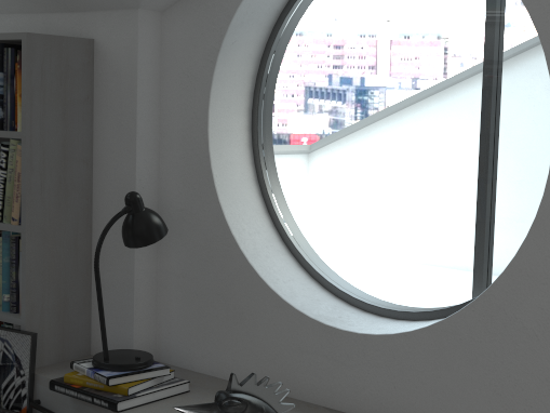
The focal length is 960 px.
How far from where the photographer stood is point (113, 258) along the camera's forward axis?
13.3 ft

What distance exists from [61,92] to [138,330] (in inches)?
40.8

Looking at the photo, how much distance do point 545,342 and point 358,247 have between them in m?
20.8

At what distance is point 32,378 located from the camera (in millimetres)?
3883

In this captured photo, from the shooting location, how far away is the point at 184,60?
3.91 metres

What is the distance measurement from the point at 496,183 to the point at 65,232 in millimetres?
34539

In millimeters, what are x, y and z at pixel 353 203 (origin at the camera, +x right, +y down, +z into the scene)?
(1970, -69, 23841)

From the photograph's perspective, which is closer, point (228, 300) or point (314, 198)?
point (228, 300)

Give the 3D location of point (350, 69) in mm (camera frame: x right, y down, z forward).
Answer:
(2688, -4852, 33893)

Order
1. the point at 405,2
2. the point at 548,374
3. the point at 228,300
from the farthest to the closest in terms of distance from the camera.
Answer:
1. the point at 405,2
2. the point at 228,300
3. the point at 548,374

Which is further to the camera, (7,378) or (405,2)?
(405,2)

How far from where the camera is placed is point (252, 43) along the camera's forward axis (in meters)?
3.90

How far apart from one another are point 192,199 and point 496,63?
687 inches

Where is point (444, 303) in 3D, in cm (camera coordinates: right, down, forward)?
(391, 223, 2198)

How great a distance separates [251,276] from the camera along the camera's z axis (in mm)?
3743

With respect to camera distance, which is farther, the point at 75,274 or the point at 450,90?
the point at 450,90

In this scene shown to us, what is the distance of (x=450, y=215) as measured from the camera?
76.1ft

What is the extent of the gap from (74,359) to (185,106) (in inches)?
46.7

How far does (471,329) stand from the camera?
10.3ft

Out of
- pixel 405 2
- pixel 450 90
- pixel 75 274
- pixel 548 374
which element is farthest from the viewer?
pixel 405 2

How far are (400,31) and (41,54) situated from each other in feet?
101

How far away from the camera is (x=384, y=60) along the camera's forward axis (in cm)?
3388

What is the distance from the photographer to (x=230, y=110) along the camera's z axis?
12.9 ft
